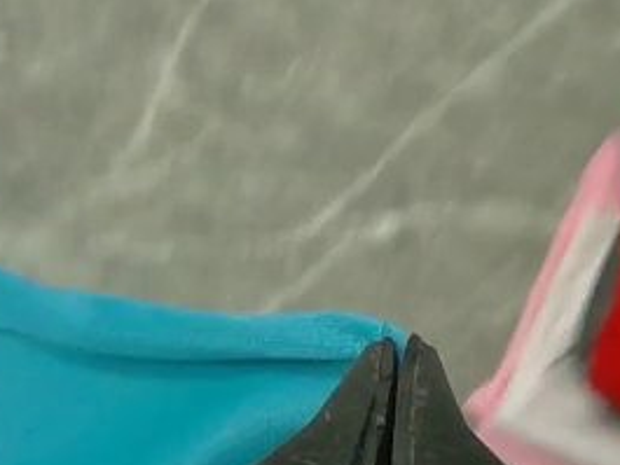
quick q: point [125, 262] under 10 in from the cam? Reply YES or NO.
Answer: NO.
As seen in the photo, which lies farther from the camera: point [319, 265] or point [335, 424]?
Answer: Point [319, 265].
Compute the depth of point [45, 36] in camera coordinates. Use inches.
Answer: Roughly 21.2 in.
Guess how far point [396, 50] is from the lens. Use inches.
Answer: Roughly 21.7 in.
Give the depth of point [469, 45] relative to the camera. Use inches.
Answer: Roughly 21.9 in.
